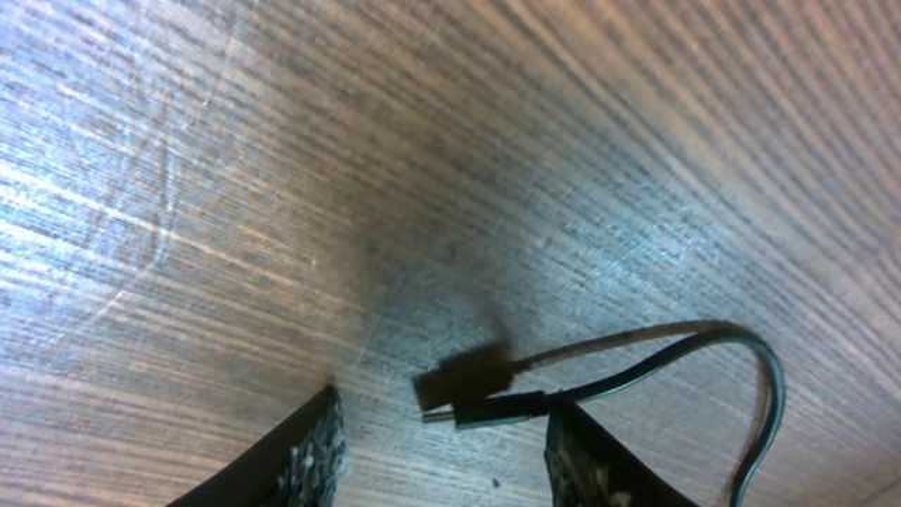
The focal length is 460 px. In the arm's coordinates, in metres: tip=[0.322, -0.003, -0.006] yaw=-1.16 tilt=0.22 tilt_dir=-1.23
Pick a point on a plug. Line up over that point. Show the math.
Plug: at (486, 410)
Spot straight below the gripper: (439, 390)
Gap right in the image ≈ 0.010 m
Gap up in the image ≈ -0.005 m
Image right, in the arm's axes = (cos(yaw), sin(yaw)) = (cos(-1.16), sin(-1.16)) = (0.399, -0.917)
Image up, in the arm's axes = (-sin(yaw), cos(yaw)) = (0.917, 0.399)
Move = gap right · image right + gap up · image up = 0.010 · (0.399, -0.917) + (-0.005) · (0.917, 0.399) = (-0.001, -0.011) m
Goal = tip + move = (0.322, -0.003) + (-0.001, -0.011) = (0.321, -0.014) m
Length of the move = √((-0.001)² + (-0.011)²) = 0.011 m
Lined up before the move (within 0.02 m)? 0.011 < 0.02, so yes
